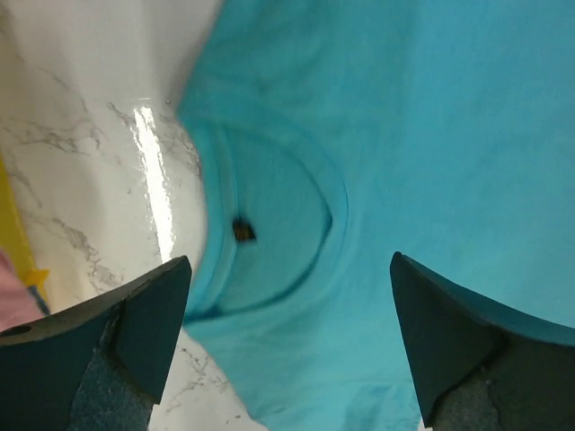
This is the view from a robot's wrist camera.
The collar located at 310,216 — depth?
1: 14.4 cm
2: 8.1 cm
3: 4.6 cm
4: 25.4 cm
4: 25.4 cm
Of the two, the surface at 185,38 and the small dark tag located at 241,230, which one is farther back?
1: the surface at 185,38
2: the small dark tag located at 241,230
2: the small dark tag located at 241,230
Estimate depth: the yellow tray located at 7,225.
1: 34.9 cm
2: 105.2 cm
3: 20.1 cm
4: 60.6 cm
3: 20.1 cm
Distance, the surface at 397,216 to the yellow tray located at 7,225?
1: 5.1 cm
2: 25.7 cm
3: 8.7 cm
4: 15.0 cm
2: 25.7 cm
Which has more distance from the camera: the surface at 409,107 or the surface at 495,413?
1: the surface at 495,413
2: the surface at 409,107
2: the surface at 409,107
